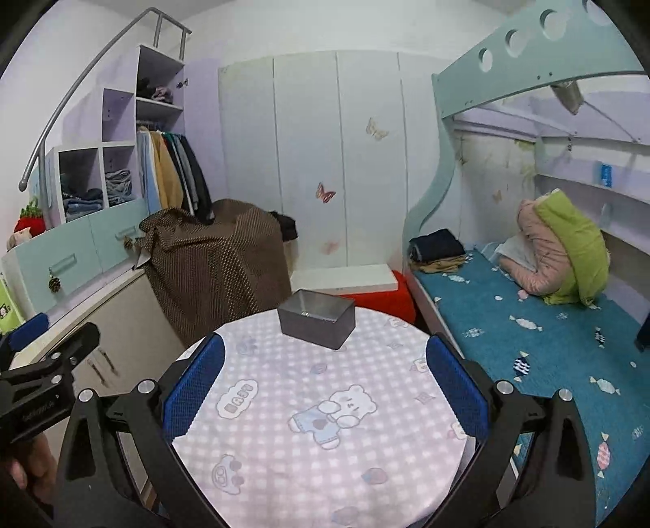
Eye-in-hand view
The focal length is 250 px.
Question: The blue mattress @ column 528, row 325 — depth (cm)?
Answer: 79.0 centimeters.

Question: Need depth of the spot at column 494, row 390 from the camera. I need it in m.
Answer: 0.060 meters.

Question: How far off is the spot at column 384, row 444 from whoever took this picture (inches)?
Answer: 10.6 inches.

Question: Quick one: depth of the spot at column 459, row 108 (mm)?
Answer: 1003 millimeters.

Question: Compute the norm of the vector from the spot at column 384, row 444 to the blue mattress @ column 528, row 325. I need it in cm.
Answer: 95.2 centimeters.

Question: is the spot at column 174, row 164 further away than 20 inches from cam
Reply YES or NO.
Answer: YES.

